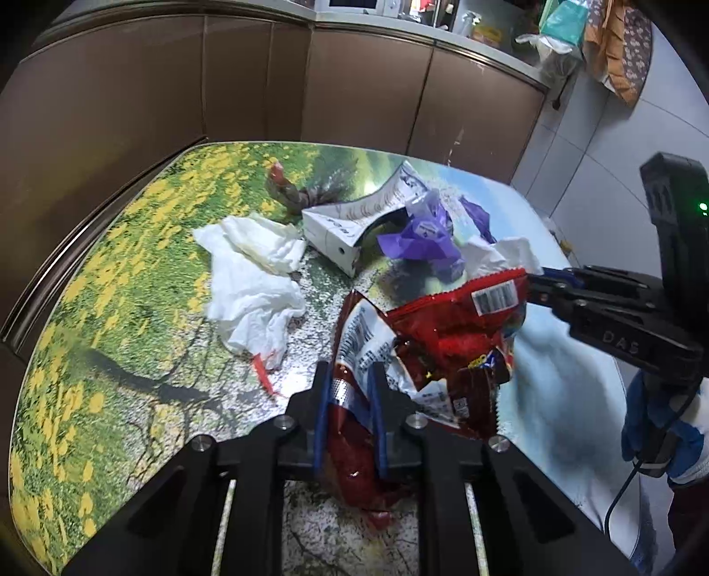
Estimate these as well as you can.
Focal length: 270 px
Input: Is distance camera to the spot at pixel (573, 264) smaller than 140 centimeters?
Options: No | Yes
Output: Yes
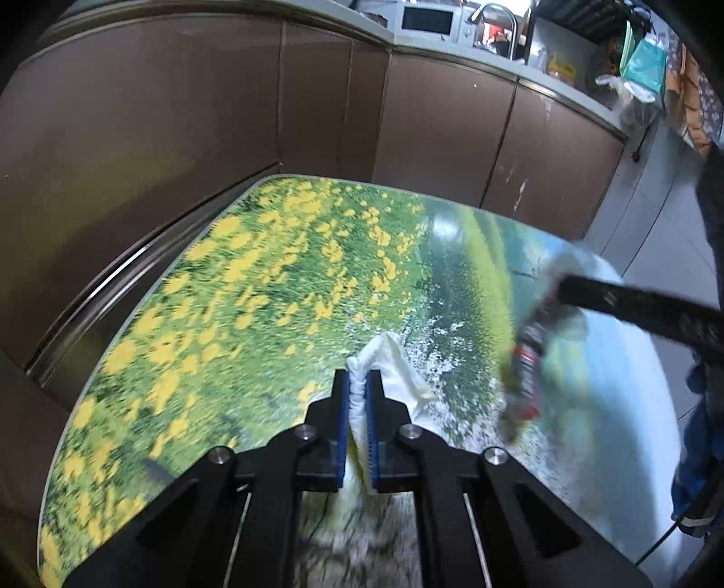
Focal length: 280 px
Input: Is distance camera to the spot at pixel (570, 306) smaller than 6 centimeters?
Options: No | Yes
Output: No
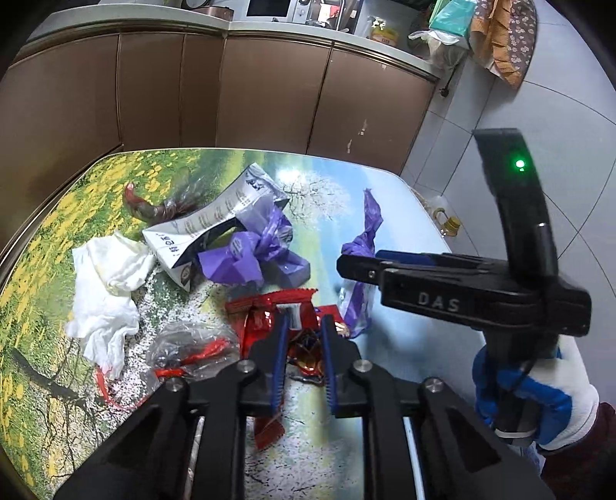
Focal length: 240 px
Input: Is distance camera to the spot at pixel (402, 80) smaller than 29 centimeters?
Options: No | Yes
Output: No
